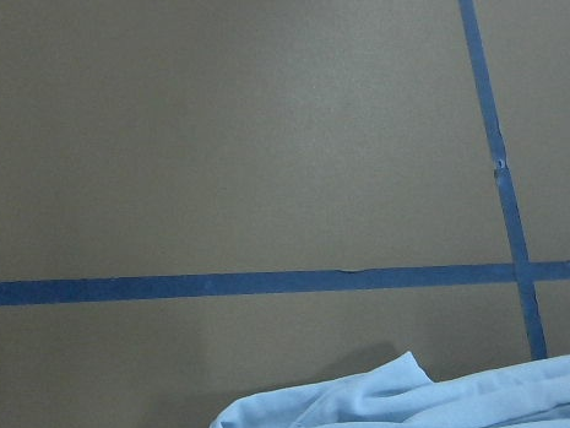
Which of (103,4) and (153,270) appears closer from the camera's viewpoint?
(153,270)

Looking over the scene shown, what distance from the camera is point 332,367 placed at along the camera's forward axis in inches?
10.24

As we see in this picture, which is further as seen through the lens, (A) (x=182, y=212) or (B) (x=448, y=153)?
(B) (x=448, y=153)

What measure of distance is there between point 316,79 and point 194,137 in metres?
0.075

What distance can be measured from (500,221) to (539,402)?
93 millimetres

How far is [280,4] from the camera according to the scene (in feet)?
1.025

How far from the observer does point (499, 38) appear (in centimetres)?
34.4

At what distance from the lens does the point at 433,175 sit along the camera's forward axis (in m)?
0.304

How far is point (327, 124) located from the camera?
11.69 inches

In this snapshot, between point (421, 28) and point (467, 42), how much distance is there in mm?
30

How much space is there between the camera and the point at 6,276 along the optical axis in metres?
0.238

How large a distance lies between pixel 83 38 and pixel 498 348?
0.838 ft

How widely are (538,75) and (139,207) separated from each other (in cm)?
24.7

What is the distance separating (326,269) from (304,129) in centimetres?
7.3

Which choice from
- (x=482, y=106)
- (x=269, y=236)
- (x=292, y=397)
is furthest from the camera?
(x=482, y=106)

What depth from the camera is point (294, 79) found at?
300mm

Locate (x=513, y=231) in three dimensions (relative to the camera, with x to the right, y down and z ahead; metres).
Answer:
(0.122, 0.009, 0.306)

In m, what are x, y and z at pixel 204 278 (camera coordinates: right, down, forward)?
(-0.037, 0.029, 0.258)

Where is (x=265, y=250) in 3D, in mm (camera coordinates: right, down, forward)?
(-9, 17, 269)

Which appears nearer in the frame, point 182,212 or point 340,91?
point 182,212

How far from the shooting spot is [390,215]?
29.0 cm

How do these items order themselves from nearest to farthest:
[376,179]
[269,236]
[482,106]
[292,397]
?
[292,397]
[269,236]
[376,179]
[482,106]

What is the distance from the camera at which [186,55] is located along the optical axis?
0.289 m
